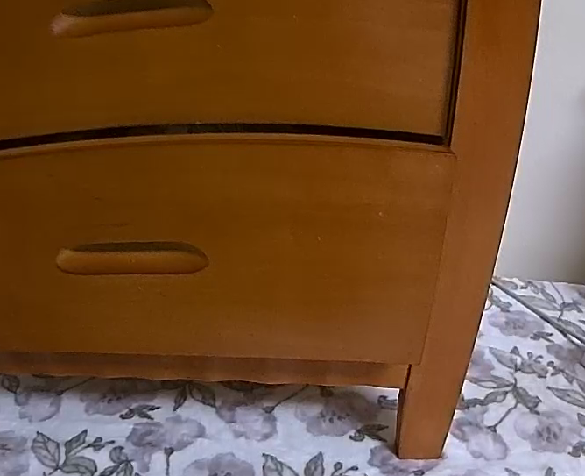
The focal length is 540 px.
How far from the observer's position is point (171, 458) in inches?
16.66

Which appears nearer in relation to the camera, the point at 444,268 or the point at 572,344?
the point at 444,268

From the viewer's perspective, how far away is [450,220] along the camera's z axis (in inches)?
13.57

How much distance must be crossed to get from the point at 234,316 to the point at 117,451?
18.1 cm

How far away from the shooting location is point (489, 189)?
33.6cm

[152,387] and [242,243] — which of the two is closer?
[242,243]

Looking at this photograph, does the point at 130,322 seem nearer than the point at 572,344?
Yes

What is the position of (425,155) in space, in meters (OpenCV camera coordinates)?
(0.080, -0.053, 0.323)

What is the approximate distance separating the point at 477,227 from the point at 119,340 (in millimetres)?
263

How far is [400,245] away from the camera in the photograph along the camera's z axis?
345mm

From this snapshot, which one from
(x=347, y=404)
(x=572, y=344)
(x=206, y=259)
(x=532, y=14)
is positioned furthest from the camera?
(x=572, y=344)

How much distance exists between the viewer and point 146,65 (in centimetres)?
31.8

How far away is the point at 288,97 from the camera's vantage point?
32.6 cm

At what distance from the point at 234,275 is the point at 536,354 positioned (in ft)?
1.348

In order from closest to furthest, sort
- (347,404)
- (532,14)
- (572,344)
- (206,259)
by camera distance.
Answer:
(532,14)
(206,259)
(347,404)
(572,344)

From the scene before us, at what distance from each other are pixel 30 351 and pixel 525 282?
2.151ft

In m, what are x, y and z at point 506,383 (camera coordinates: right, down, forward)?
(0.232, 0.147, 0.530)

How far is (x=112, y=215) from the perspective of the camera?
33.0 centimetres

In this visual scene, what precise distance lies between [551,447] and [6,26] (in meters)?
0.570

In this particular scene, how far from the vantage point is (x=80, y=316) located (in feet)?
1.184

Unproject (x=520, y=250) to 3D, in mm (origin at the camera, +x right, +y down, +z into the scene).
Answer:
(342, 5, 762)

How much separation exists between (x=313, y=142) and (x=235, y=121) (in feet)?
0.170

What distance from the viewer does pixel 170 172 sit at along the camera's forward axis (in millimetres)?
322
